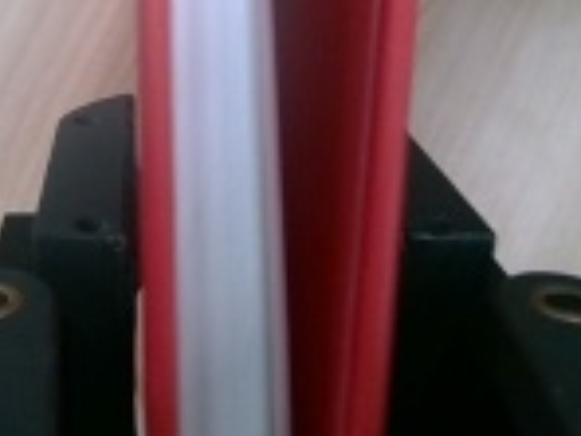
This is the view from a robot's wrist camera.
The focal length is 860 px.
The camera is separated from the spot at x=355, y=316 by 7.4cm.
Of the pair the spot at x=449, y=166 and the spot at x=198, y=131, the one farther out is the spot at x=449, y=166.
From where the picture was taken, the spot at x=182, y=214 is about 6.6cm away.
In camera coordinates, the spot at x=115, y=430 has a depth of 8.3cm.
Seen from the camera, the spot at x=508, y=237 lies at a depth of 34.5cm.
